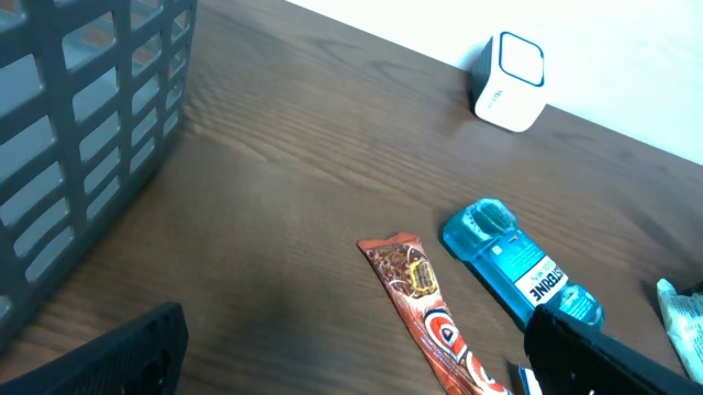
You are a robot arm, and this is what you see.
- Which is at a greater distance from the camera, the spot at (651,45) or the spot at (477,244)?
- The spot at (651,45) is deeper.
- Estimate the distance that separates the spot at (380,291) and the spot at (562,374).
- roughly 7 inches
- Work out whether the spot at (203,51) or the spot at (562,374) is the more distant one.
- The spot at (203,51), it's more distant.
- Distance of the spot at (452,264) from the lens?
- The camera is 12 inches from the spot at (452,264).
